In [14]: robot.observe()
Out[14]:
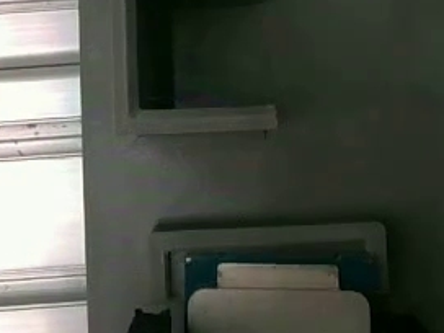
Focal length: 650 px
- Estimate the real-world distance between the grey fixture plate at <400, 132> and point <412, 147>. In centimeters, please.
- 0.5 cm.
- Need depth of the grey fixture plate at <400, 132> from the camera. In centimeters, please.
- 17.0 cm.
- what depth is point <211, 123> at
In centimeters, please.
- 13.2 cm.
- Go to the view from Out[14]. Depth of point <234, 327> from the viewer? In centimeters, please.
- 15.1 cm.
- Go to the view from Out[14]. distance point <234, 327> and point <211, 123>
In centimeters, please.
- 4.9 cm.
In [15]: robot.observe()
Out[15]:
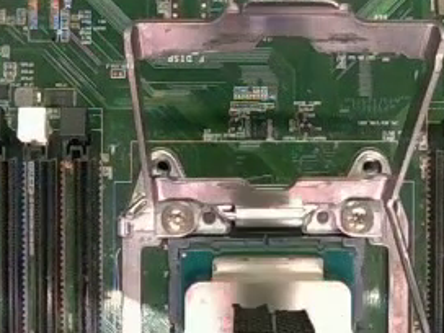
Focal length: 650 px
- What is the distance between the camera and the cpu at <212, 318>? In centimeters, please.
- 17.0 cm.
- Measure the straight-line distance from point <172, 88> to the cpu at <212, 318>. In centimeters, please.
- 6.0 cm.
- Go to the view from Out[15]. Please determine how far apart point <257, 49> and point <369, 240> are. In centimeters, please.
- 5.9 cm.
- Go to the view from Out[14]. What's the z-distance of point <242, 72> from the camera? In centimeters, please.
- 16.9 cm.
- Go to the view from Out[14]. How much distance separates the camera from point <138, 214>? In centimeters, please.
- 17.1 cm.
